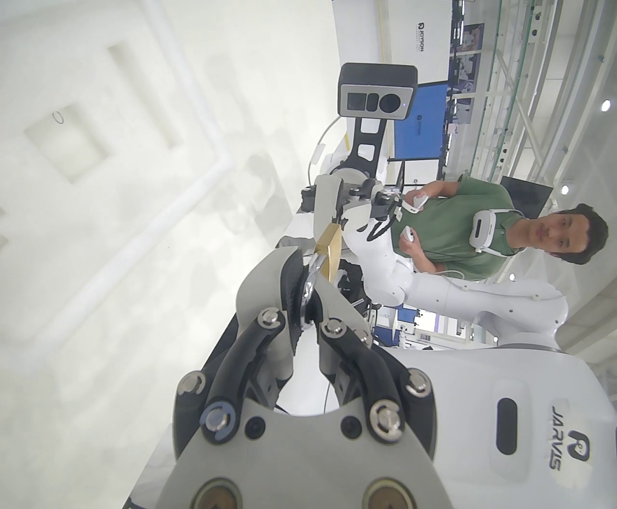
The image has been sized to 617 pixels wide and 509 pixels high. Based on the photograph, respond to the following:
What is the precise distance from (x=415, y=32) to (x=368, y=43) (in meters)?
0.503

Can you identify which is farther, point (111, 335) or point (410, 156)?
point (410, 156)

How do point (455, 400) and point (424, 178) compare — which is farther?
point (424, 178)

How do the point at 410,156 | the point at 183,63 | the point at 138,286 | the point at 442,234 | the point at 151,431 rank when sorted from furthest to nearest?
the point at 410,156
the point at 442,234
the point at 151,431
the point at 138,286
the point at 183,63

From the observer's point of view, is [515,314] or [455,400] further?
[515,314]

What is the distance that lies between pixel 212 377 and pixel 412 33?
3.431 meters

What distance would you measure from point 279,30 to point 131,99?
369mm

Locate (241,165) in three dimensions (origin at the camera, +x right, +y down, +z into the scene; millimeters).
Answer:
(-100, -160, 386)

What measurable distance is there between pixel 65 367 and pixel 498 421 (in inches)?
20.05

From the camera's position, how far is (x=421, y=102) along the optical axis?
264.5 cm

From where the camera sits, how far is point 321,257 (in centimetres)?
12.9

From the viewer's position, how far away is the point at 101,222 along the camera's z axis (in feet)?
0.647

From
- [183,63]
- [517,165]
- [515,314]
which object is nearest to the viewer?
[183,63]

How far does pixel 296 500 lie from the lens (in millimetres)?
45

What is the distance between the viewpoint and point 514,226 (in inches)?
32.06

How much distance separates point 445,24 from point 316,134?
2.837m

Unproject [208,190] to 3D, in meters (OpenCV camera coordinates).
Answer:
(-0.118, -0.089, 0.293)

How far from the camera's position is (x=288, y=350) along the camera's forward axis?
3.66 inches

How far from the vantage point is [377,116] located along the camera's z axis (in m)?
0.213

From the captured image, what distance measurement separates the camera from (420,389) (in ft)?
0.220

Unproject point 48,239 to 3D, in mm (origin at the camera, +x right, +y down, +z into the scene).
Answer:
(-196, -16, 166)

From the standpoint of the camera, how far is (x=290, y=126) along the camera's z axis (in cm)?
49.7

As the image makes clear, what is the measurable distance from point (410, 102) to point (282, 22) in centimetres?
40.2
